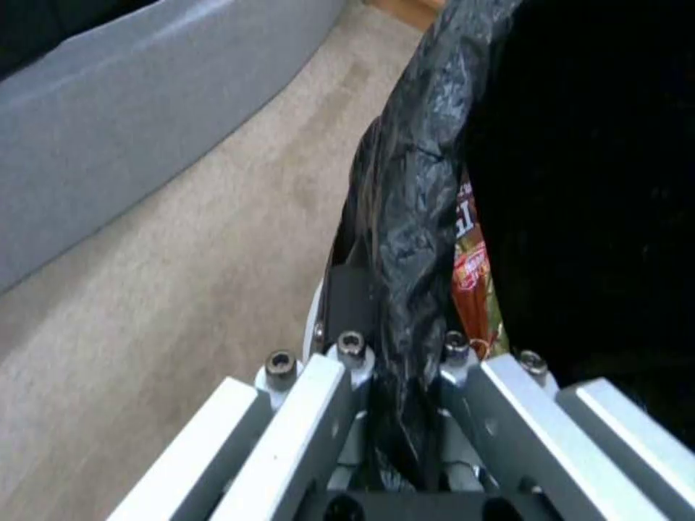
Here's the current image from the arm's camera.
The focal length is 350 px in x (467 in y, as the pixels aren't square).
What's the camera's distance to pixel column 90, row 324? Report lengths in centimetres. Approximately 45.1 centimetres.
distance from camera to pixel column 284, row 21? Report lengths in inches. Approximately 25.0 inches.
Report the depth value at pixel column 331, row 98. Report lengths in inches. Approximately 28.7 inches.
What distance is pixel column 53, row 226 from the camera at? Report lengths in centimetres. Approximately 45.5 centimetres.
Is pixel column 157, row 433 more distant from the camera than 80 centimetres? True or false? False.
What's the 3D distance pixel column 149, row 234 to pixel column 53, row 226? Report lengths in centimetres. Approximately 11.2 centimetres.
